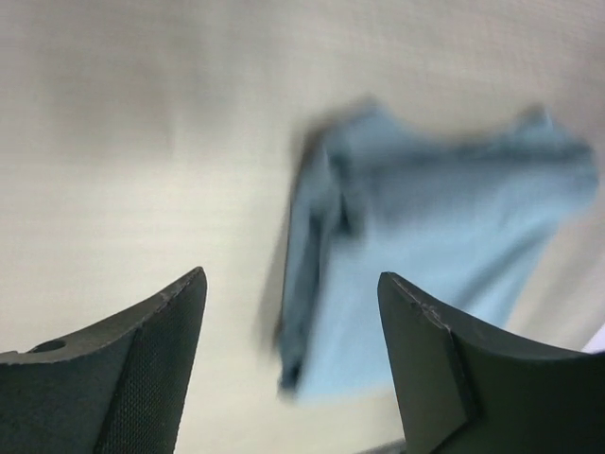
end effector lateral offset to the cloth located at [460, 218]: Right by 4.3 inches.
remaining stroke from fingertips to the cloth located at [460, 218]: 3.2 inches.
